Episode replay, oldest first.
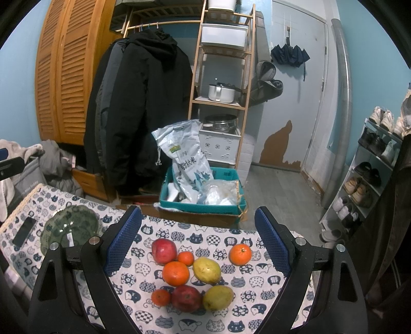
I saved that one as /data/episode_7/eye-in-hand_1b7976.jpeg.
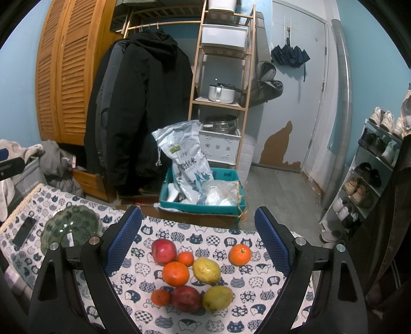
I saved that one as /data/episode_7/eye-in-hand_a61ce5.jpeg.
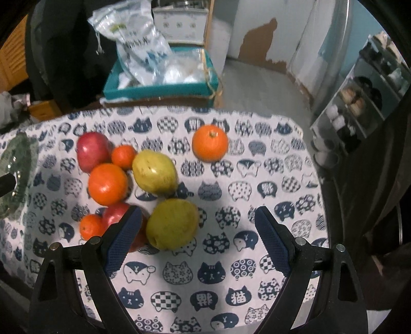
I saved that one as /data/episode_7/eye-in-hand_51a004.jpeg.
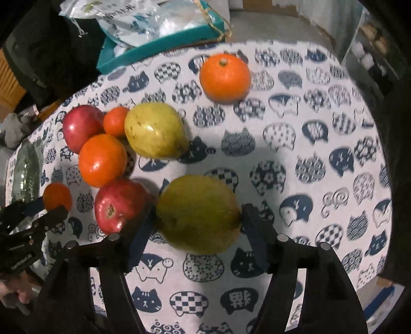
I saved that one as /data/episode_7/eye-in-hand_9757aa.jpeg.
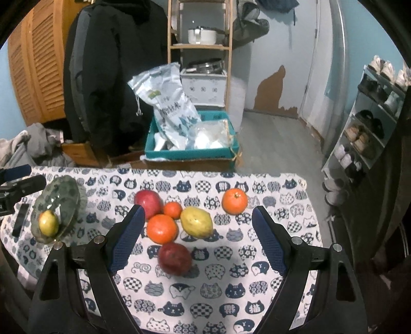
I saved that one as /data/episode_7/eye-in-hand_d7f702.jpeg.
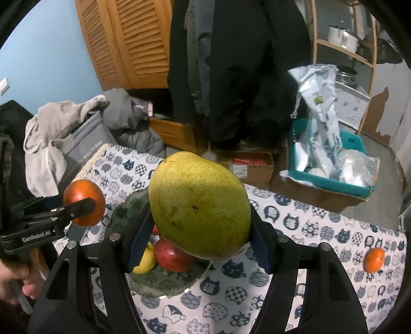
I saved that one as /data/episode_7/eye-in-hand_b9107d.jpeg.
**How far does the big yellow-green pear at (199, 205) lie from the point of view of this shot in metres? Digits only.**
0.081

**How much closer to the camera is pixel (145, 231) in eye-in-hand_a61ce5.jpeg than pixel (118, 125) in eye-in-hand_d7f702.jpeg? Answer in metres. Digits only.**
0.247

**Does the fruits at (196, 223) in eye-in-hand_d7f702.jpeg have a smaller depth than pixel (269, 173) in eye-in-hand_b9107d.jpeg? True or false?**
true

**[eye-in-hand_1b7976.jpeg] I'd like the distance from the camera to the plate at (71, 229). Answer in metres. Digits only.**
0.386

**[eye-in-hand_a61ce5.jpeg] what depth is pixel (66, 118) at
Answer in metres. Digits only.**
0.713

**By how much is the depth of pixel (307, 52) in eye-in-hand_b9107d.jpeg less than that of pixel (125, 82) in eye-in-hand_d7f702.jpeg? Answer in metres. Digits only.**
0.165

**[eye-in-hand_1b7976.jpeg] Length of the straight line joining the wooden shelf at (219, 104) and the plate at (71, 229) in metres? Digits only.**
0.858

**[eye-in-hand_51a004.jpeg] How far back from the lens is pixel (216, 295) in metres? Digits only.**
0.171

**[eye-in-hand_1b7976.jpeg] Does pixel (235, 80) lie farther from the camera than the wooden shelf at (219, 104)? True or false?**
true

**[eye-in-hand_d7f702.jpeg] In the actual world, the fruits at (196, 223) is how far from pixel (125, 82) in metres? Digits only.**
0.591

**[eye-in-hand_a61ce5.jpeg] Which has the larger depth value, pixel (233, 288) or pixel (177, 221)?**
pixel (177, 221)

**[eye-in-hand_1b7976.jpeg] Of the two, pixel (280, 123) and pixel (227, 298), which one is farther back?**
pixel (280, 123)

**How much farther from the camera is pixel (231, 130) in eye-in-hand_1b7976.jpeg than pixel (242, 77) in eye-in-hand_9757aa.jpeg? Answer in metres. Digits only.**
0.748

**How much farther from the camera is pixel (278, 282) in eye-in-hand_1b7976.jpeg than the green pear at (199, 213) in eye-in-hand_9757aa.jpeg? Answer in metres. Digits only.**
0.215

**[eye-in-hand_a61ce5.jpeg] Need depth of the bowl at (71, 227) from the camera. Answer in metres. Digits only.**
0.391

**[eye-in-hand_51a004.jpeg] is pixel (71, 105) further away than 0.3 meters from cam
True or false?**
true

